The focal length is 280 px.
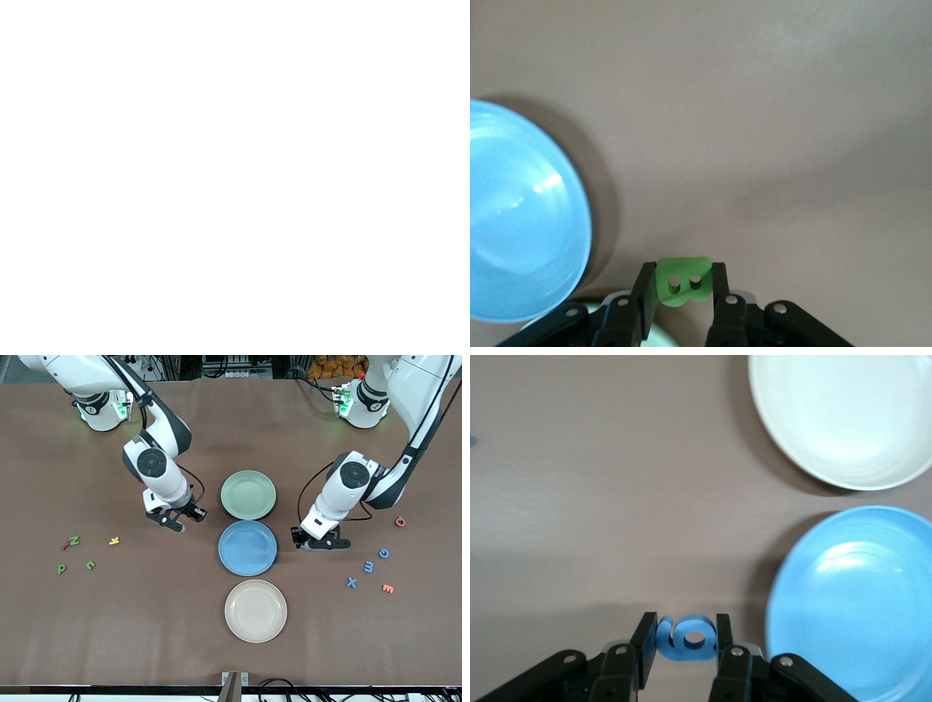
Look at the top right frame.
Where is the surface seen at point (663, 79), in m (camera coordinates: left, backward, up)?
(0.032, -0.223, 0.076)

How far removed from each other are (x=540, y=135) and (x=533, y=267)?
129mm

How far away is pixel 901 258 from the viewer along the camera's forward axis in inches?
9.10

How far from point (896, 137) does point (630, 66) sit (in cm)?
21.6

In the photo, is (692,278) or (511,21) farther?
(511,21)

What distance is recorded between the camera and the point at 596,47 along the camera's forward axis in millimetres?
223

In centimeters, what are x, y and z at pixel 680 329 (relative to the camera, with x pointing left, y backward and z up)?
(2.1, -26.7, -14.9)

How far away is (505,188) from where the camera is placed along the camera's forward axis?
250mm

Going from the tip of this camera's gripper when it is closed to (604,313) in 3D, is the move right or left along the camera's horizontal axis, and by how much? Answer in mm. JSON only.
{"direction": "left", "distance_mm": 30}

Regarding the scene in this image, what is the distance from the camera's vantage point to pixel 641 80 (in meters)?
0.225

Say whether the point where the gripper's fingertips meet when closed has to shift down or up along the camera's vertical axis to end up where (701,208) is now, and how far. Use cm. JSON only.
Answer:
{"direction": "up", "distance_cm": 3.1}

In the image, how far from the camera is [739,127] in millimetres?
224

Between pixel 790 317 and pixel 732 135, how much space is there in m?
0.150

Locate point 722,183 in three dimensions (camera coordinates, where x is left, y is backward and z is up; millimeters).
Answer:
(-17, -234, -7)

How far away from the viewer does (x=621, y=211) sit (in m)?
0.250

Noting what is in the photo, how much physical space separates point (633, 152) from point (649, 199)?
43 mm

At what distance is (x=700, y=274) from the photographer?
0.147 metres

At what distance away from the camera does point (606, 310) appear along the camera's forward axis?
112 millimetres

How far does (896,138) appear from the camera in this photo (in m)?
0.213

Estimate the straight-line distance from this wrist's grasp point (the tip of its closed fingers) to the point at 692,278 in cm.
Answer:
4.6

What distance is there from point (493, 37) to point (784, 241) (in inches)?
11.74

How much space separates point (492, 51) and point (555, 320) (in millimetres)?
238

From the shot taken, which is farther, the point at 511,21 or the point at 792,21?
the point at 511,21

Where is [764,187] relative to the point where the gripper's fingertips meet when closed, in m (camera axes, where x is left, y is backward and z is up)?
(-0.062, -0.068, 0.049)
